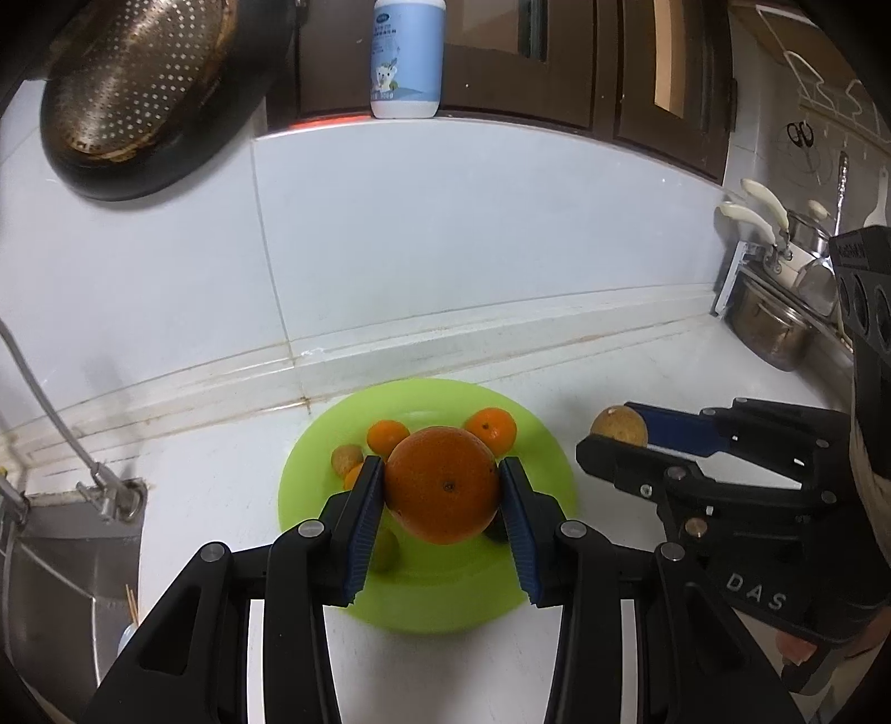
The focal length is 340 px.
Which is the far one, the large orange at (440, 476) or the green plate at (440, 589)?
the green plate

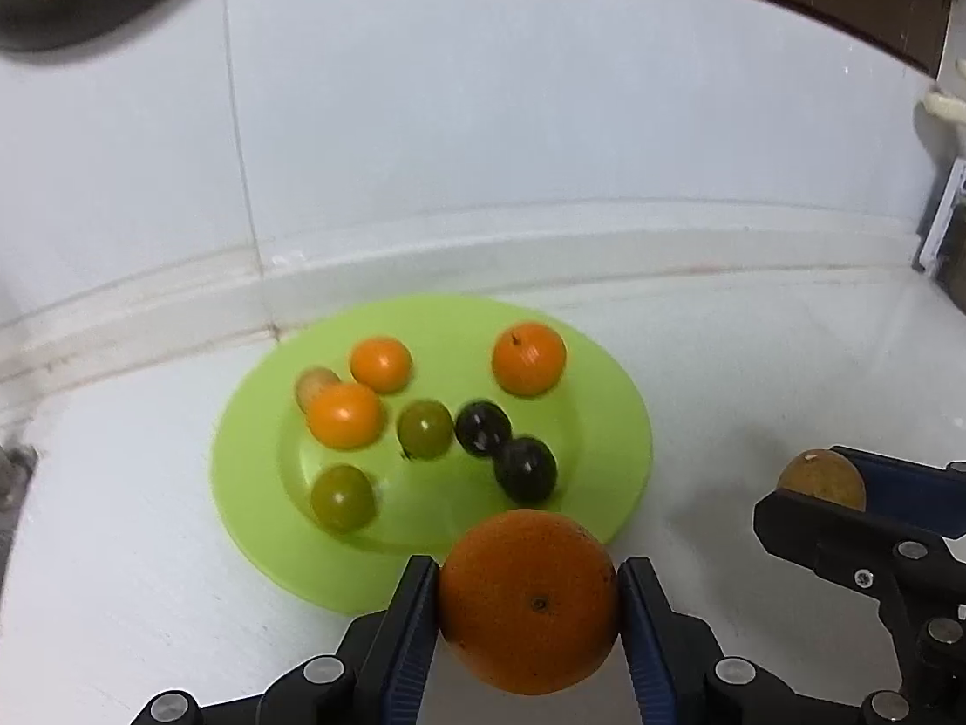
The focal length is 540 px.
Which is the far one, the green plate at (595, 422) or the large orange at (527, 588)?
the green plate

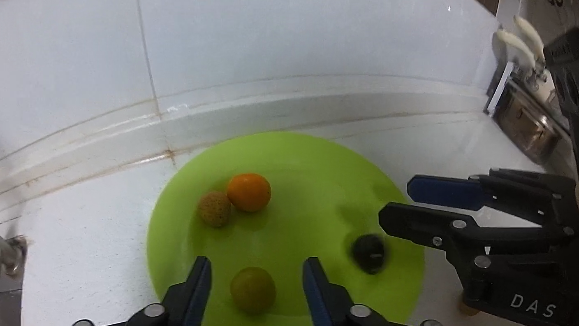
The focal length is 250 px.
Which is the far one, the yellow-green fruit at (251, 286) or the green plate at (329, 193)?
the green plate

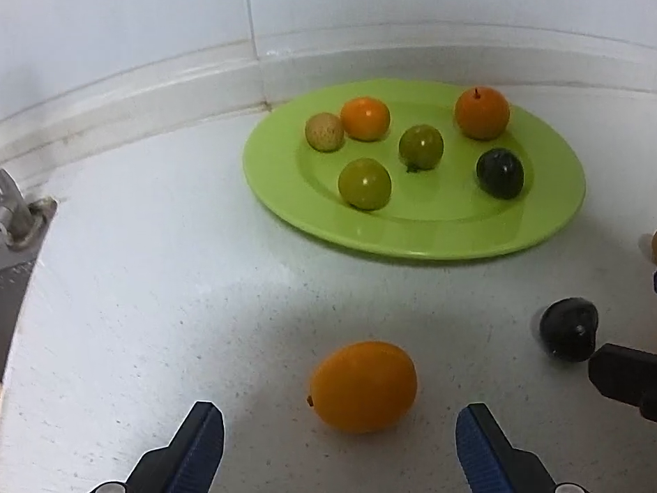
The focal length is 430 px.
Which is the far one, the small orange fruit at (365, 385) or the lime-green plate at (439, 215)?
the lime-green plate

